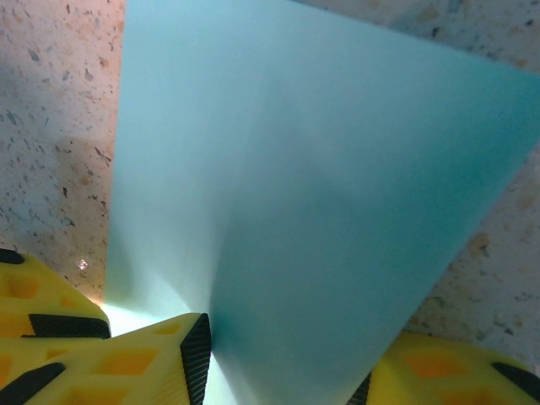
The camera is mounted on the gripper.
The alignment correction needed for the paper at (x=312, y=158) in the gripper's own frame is 0.007 m to the right and 0.051 m up.
